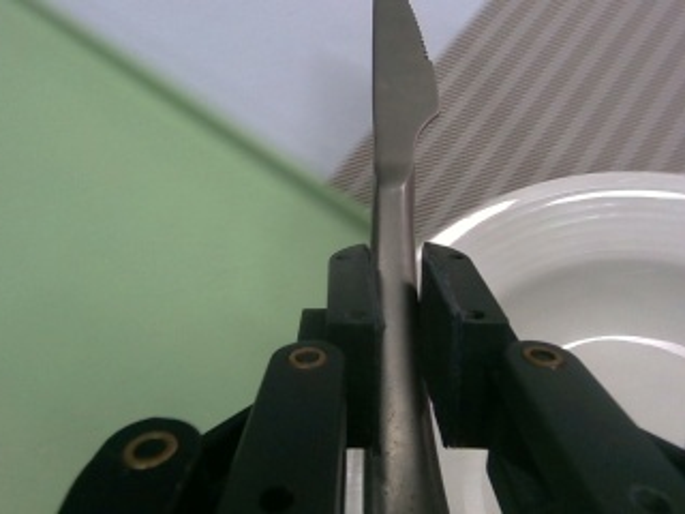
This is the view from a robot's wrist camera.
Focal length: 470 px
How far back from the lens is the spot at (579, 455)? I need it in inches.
2.0 inches

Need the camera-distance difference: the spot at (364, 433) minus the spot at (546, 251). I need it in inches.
-3.3 inches

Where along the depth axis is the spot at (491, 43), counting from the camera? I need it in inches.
9.4 inches

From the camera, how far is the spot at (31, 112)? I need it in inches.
10.0 inches

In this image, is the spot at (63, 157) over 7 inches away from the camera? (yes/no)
yes

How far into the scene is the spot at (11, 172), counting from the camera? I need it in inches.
9.5 inches

